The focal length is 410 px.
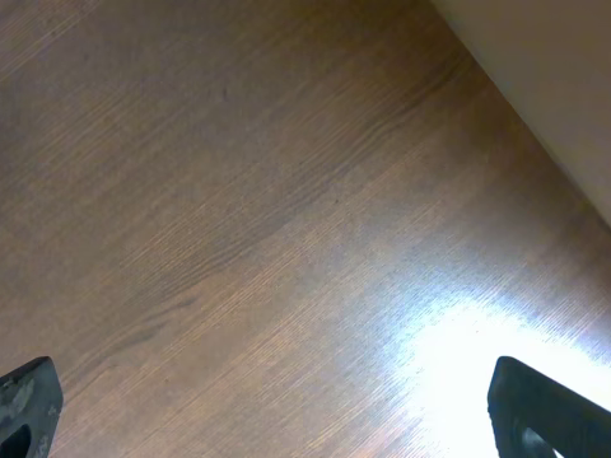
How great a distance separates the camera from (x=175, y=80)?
39.1 cm

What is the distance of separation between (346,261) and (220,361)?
15.7 centimetres

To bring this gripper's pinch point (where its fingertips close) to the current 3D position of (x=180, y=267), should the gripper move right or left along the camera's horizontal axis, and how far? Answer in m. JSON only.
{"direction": "left", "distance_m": 0.114}

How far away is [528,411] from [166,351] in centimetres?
36.1

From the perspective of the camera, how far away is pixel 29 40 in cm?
37.1

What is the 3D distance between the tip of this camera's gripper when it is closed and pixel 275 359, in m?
0.322

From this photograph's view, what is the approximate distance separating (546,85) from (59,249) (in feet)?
1.562

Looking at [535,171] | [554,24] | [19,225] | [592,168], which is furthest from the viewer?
[535,171]

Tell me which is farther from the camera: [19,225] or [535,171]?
[535,171]

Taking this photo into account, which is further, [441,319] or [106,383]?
[441,319]

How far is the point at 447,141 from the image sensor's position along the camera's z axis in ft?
1.413

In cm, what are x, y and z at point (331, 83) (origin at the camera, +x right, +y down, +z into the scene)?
(2.5, -14.5, 41.3)

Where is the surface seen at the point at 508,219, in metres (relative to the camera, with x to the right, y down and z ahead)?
(0.209, -0.010, 0.440)

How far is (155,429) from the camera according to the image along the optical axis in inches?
15.14

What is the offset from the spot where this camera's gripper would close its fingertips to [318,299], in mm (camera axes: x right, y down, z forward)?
(19, 35, 315)

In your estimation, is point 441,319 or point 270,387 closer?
point 270,387

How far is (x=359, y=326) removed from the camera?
1.362ft

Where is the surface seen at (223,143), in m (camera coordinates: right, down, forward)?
(-0.080, -0.083, 0.397)

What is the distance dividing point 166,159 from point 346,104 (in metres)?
0.186

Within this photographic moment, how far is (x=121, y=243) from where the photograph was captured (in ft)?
1.252

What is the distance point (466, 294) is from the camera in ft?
1.418

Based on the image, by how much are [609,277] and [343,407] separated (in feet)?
1.031

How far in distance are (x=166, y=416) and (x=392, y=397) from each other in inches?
8.78

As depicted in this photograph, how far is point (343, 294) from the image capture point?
1.355 feet

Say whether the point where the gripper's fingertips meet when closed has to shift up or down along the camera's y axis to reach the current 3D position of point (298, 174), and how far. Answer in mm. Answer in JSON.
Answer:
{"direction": "up", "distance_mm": 88}

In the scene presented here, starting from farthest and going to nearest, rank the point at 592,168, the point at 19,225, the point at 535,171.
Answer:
the point at 535,171, the point at 592,168, the point at 19,225

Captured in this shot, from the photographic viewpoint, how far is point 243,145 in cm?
40.0
